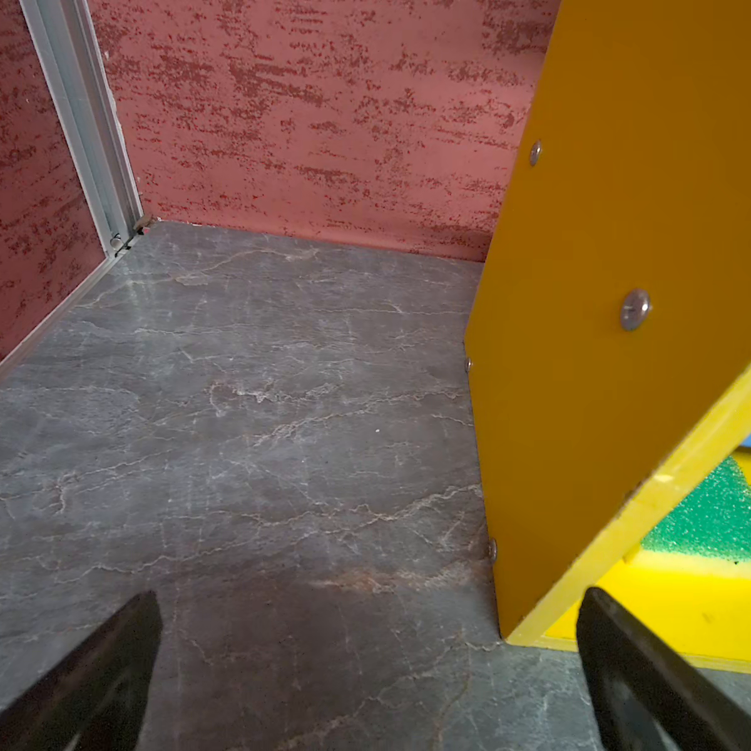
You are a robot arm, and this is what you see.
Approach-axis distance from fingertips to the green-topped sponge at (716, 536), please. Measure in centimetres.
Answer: Something like 7.8 centimetres.
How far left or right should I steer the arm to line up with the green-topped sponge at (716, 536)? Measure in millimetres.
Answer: From here, 161 millimetres to the right.
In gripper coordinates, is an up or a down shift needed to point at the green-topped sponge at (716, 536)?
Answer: Move down.
